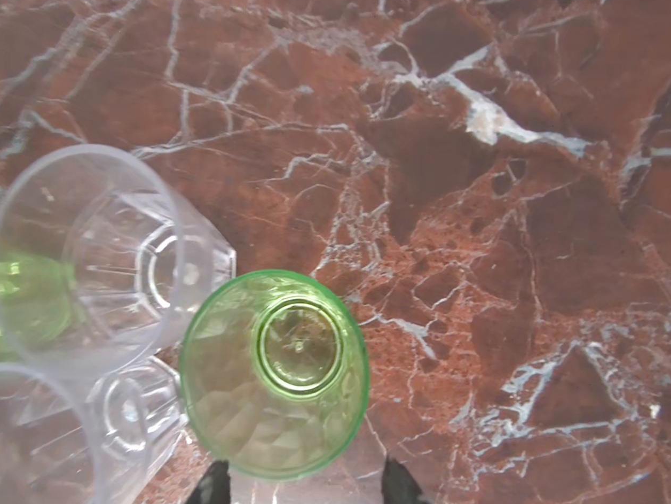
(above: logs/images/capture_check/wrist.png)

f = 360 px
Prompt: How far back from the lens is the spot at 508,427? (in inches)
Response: 7.9 in.

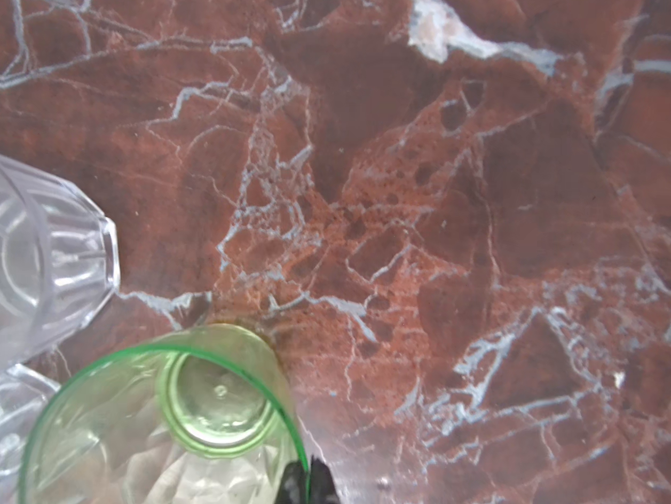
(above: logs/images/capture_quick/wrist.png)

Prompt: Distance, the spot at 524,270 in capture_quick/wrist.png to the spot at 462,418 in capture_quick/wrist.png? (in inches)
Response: 2.7 in.

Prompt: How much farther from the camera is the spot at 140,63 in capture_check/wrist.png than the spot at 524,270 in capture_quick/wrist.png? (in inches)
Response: 2.5 in.

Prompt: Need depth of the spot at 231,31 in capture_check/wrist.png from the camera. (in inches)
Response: 9.2 in.

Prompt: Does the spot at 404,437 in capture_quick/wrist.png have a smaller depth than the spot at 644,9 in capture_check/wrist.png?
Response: Yes.

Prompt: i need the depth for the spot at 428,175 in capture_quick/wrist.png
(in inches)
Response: 6.5 in.

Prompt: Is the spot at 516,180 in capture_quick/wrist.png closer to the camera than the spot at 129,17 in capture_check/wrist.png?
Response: Yes.

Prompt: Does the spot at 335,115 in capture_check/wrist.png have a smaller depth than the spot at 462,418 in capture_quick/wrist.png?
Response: No.

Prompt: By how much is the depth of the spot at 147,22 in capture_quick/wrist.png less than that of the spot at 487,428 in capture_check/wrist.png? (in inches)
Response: 1.7 in.

